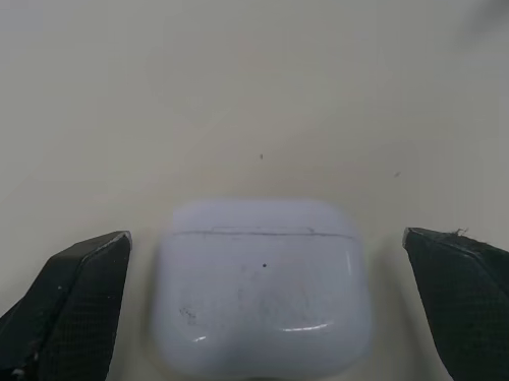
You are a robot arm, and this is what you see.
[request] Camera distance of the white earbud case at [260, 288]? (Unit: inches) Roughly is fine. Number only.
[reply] 3
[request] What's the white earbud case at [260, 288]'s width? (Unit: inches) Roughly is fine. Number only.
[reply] 2
